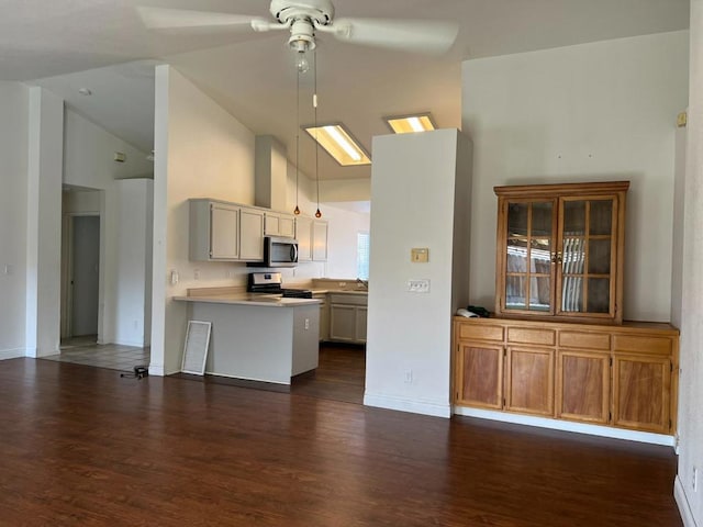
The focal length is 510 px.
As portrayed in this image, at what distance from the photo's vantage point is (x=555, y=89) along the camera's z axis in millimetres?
4516

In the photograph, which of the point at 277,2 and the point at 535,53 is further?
the point at 535,53

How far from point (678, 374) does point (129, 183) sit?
22.9 ft

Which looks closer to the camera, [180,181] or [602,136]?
[602,136]

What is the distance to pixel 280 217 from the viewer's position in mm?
7188

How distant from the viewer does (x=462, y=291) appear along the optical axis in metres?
4.66

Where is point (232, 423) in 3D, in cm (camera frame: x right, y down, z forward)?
(-95, 127, 405)

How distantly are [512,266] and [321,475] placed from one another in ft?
7.70

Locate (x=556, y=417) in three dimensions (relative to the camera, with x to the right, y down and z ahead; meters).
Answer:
(1.63, 1.23, 4.05)

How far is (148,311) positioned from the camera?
23.8 ft

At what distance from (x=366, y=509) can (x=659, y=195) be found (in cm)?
342

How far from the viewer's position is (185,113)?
5.70m

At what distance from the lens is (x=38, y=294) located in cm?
647

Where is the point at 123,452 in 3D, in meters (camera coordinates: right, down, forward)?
(-1.52, 1.26, 3.38)

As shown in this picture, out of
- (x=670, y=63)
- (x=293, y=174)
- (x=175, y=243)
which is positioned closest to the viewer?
(x=670, y=63)

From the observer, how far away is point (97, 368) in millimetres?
5938

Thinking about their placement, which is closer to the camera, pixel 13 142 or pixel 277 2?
pixel 277 2

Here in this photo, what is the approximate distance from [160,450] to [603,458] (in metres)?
3.03

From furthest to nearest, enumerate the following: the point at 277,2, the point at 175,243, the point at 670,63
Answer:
the point at 175,243 > the point at 670,63 > the point at 277,2

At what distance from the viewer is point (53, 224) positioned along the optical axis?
6.59m

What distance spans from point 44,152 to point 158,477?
5.15 m

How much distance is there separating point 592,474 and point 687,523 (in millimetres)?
690

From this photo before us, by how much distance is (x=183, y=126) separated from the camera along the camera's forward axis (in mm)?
5680
